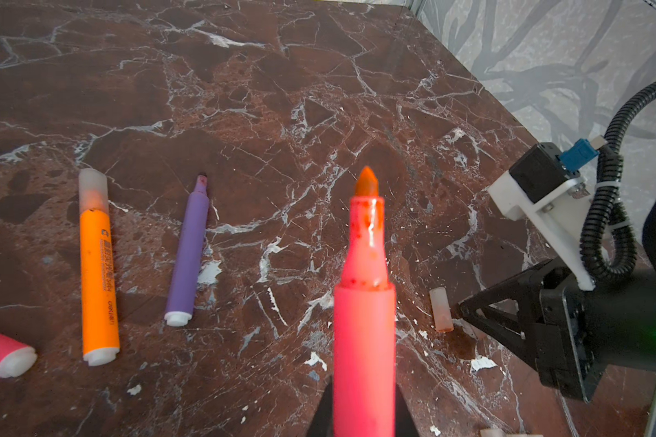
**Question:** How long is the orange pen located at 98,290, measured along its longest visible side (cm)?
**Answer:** 13.4 centimetres.

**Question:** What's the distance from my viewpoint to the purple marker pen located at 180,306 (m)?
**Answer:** 0.180 metres.

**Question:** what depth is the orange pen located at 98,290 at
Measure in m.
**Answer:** 0.170 metres.

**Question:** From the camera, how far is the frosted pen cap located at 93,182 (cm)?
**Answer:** 20.1 centimetres.

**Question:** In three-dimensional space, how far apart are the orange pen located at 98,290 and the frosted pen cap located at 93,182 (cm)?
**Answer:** 8.3 centimetres.

